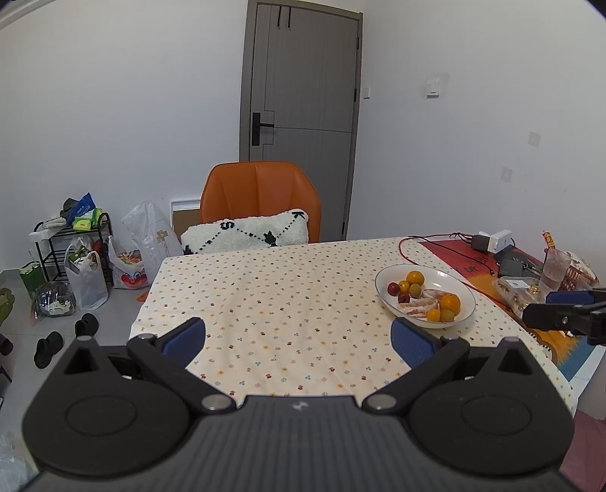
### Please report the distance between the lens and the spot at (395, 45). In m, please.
About 1.360 m

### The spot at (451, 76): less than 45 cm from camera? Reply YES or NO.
NO

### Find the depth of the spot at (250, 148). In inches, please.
About 73.6 in

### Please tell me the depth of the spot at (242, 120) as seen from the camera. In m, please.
About 1.762 m

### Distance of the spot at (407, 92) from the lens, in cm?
About 138.6 cm

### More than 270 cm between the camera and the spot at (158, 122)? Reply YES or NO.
NO

